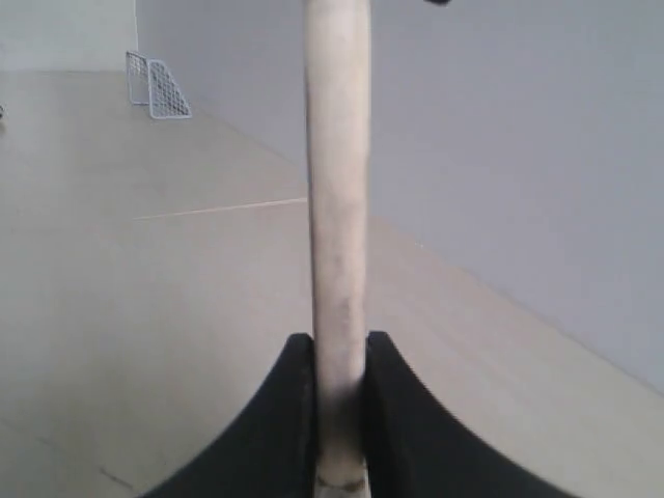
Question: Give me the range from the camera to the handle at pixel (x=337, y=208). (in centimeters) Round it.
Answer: Approximately 8 cm

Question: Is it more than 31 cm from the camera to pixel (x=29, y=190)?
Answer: Yes

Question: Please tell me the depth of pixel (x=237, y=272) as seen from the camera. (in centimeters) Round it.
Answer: Approximately 49 cm

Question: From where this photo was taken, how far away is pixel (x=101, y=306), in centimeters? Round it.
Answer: Approximately 42 cm

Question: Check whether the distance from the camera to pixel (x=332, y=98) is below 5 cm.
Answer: No

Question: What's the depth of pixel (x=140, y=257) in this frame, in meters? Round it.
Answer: Approximately 0.51 m

